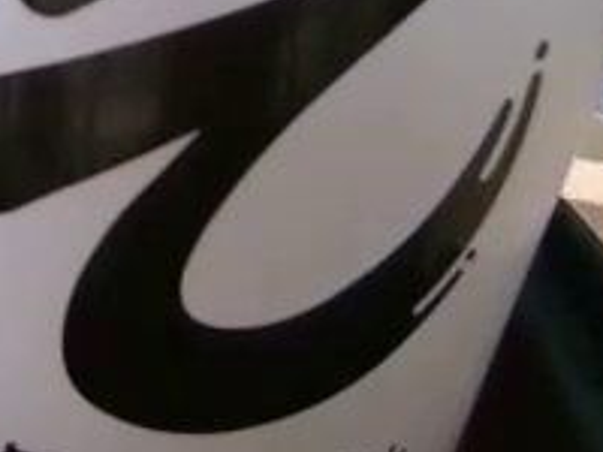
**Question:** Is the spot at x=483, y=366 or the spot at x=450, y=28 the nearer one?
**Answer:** spot at x=450, y=28

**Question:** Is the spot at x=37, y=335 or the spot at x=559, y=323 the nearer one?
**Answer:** spot at x=37, y=335

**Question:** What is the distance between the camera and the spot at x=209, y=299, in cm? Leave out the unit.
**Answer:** 7.0

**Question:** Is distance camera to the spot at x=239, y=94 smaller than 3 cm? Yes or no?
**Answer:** no

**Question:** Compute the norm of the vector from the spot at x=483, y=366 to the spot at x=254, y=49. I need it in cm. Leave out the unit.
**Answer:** 4.1

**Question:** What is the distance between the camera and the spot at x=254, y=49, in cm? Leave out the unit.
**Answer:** 6.1

